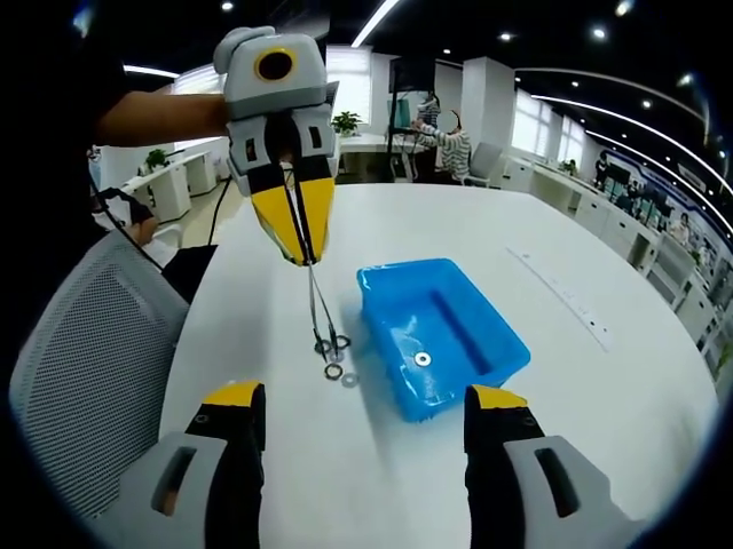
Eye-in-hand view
Which is farther from the spot the photo was taken from, the tweezers at (333, 325) or the surface at (230, 284)?

Looks like the surface at (230, 284).

Depth estimate for the washers at (332, 356), please.

The washers at (332, 356) sits about 237 mm away.

Tell me: the container at (487, 337) or the surface at (457, 149), which is nearer the camera?

That would be the container at (487, 337).

In this picture, how far from the camera is the surface at (313, 167)?

Close to 137 mm.

Compute the depth of the surface at (417, 439) in camera coordinates.

Depth: 168 mm.

Along the viewing direction, how far away is the surface at (339, 342)?

I'd say 252 mm.

depth of the surface at (360, 192)

I'd estimate 668 mm.

What's the distance to the surface at (564, 239) from the camera position?

Depth: 531 mm.

